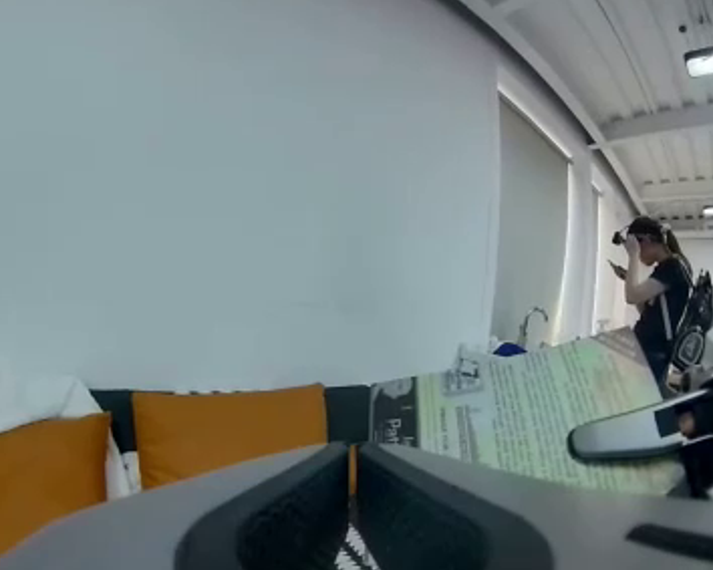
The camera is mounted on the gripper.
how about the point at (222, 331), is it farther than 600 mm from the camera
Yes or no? Yes
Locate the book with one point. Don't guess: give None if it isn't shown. (540, 415)
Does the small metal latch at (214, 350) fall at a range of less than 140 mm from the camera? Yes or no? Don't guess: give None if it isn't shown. None
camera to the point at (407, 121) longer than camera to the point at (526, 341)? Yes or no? No
